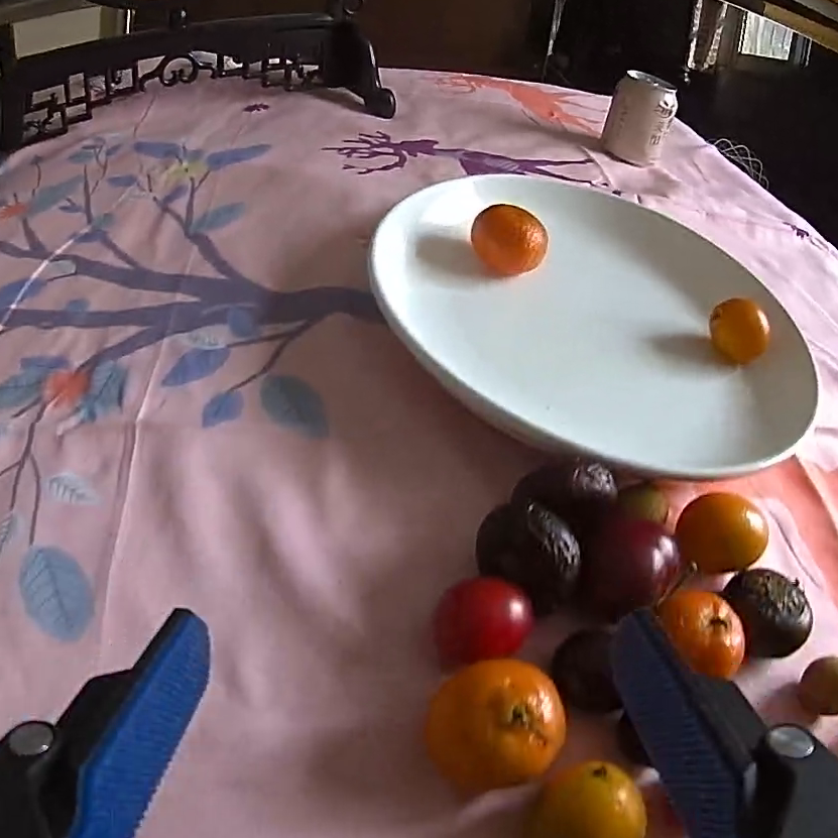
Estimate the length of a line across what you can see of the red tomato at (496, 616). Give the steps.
Actual size ≈ 3.1 cm
Edge pixels: (434, 627), (531, 610)
Apparent size = √((531 − 434)² + (627 − 610)²) = 98 px
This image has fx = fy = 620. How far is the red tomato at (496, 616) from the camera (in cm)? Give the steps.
Depth = focal length × actual size ÷ apparent size = 620 × 3.1 ÷ 98 = 19.6 cm
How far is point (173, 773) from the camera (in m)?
0.160
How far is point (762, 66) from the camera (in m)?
1.028
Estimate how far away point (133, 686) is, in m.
0.085
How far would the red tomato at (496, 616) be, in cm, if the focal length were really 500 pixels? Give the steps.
Depth = focal length × actual size ÷ apparent size = 500 × 3.1 ÷ 98 = 15.8 cm
